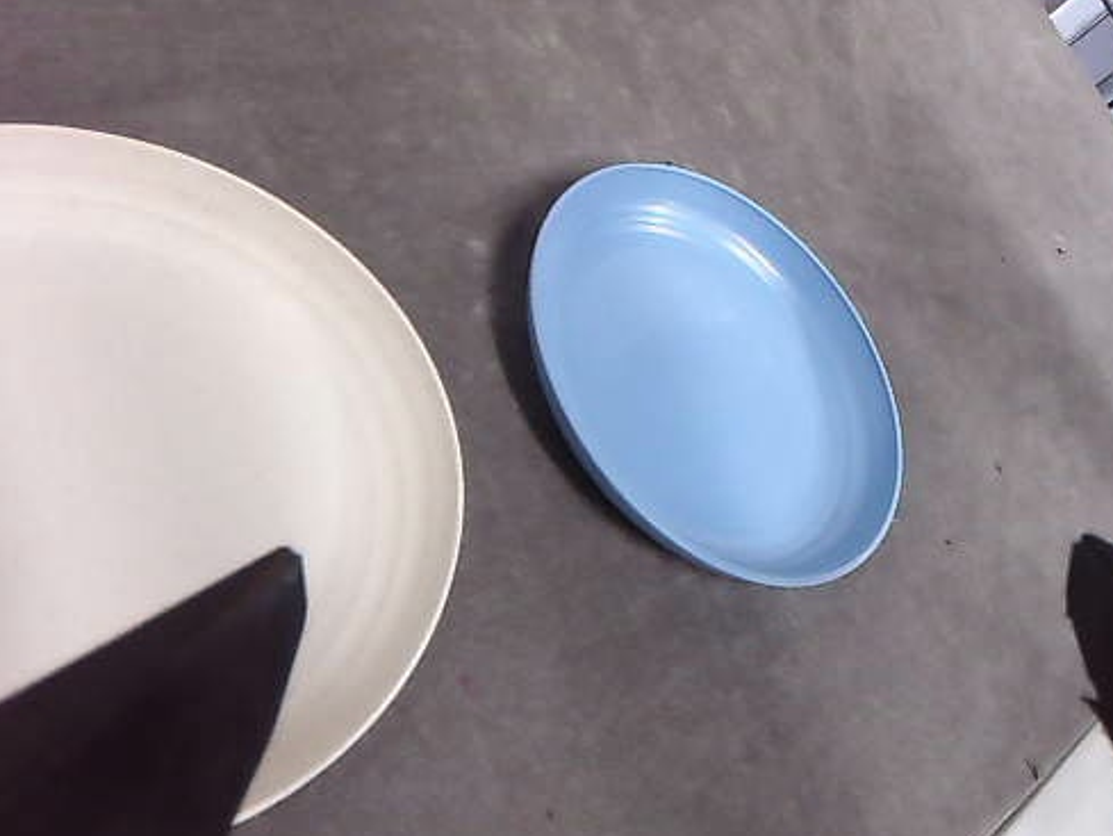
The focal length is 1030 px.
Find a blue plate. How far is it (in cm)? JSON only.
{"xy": [711, 367], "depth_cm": 45.5}
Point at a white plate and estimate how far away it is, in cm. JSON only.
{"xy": [190, 390], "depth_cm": 31.5}
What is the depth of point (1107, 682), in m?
0.111
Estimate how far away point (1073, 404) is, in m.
0.661
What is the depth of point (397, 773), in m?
0.298
